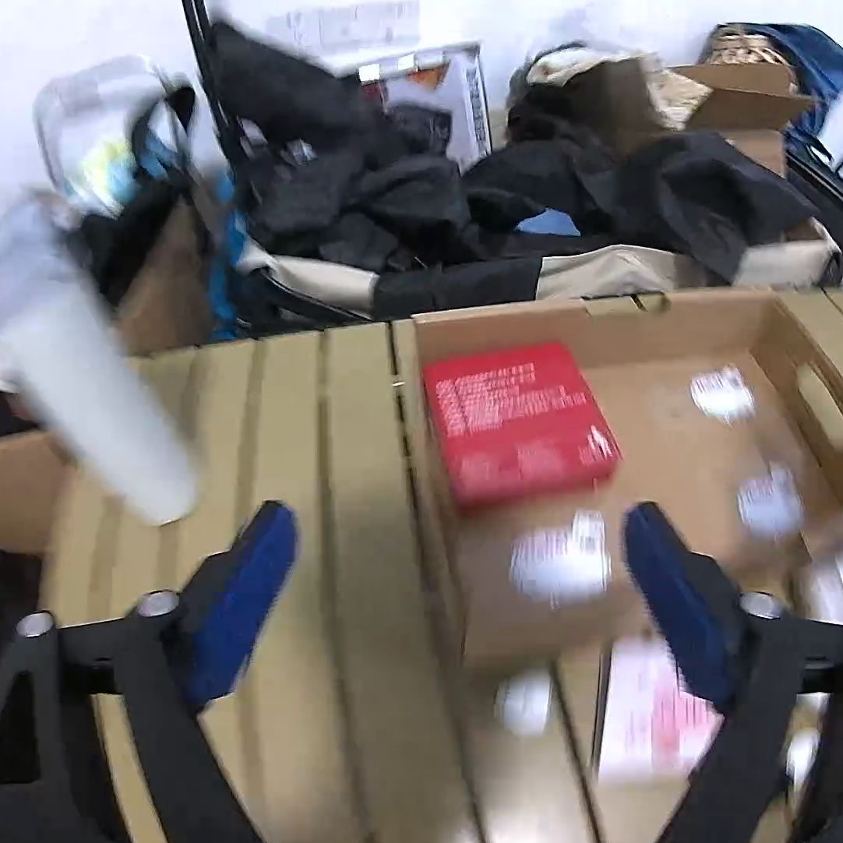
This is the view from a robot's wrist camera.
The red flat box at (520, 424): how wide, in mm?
That'd be about 104 millimetres.
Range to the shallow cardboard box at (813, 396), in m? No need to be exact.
0.31 metres from the camera.
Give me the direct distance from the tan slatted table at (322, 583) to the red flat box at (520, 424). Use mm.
Straight line: 154 millimetres.
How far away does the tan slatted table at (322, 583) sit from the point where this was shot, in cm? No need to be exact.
That's 26 centimetres.
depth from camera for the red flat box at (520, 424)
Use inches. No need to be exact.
11 inches from the camera.
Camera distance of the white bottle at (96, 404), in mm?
Estimated at 195 millimetres.
